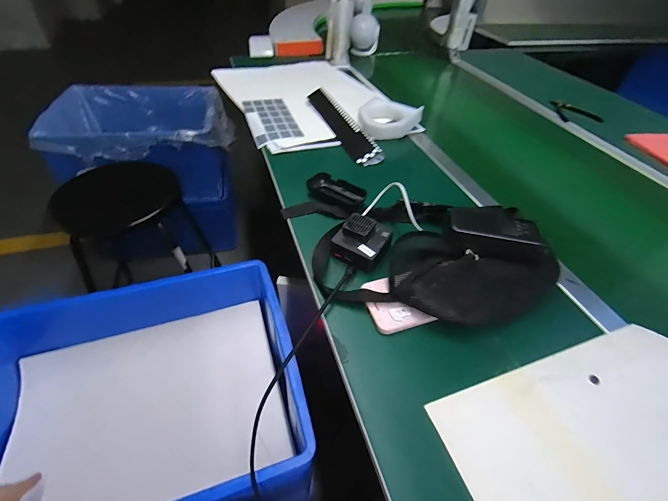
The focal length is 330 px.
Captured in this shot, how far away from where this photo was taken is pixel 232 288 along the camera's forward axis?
0.748 metres

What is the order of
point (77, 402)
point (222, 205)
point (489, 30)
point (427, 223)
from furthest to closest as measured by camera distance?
point (489, 30) > point (222, 205) > point (77, 402) > point (427, 223)

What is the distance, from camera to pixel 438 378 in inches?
15.18

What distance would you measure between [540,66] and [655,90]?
2.634ft

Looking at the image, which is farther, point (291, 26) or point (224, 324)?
point (291, 26)

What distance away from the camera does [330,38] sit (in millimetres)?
1145

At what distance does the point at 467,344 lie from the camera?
1.377 feet

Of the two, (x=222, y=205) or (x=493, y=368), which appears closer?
(x=493, y=368)

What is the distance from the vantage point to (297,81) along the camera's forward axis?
991 millimetres

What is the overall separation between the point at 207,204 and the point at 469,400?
1208mm

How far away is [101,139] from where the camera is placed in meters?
1.054

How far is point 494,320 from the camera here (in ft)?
1.465

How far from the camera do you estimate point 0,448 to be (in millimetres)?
590

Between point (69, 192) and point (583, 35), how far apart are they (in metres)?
2.327

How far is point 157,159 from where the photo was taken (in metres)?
1.139

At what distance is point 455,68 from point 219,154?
3.169 ft

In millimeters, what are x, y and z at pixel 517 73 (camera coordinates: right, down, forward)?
(787, -759, 1425)

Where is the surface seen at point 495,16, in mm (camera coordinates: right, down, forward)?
(846, -1232, 1747)

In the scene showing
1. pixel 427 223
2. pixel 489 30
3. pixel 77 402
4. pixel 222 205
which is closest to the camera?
pixel 427 223

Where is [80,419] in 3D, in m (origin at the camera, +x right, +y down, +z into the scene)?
(-0.489, 0.325, 0.641)

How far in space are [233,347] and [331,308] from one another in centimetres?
39.3

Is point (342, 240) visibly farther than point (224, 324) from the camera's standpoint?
No

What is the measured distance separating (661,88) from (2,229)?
3264 mm
